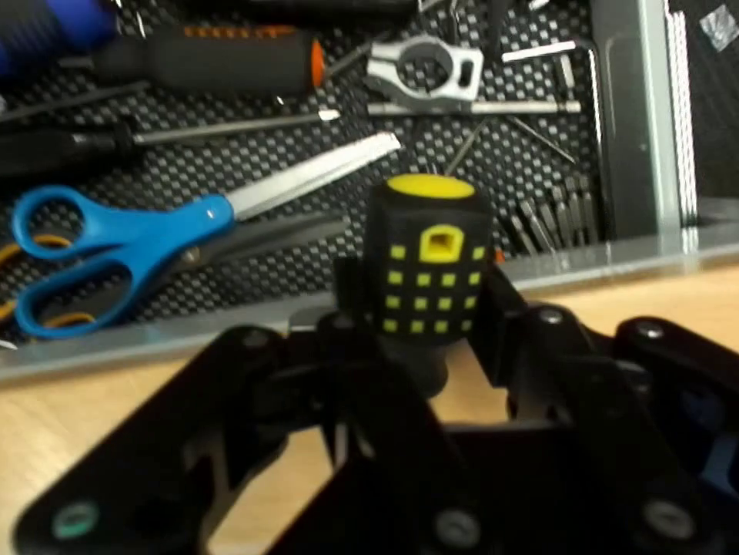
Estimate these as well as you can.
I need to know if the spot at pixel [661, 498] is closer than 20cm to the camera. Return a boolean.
true

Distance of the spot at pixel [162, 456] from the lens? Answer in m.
That's 0.085m.

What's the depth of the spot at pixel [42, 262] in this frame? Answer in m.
Somewhere near 0.322m.

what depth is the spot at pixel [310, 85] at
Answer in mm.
301mm from the camera.

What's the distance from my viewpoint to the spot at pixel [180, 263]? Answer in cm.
Maybe 32.7cm.

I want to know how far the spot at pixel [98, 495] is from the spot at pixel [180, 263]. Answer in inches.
That's roughly 10.4in.

